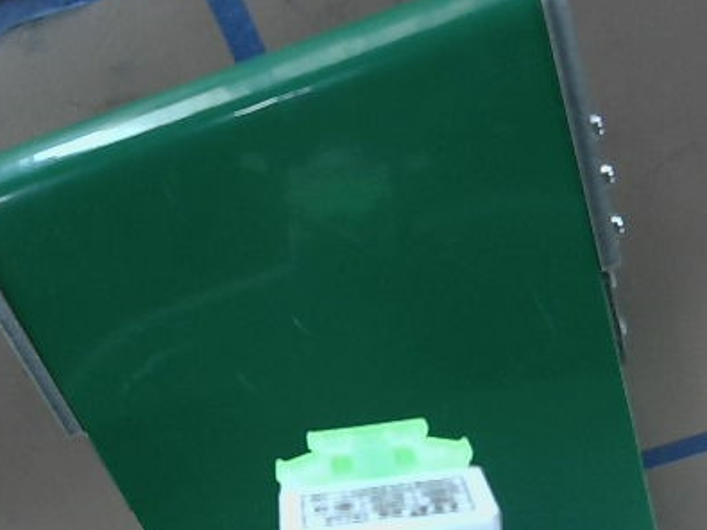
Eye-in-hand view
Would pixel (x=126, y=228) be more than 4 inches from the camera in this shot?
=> yes
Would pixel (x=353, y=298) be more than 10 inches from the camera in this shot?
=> no
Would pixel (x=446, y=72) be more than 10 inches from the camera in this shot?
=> no
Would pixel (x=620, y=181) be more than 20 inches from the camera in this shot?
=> no
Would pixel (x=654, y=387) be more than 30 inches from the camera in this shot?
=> no
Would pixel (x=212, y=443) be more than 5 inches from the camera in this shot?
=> yes
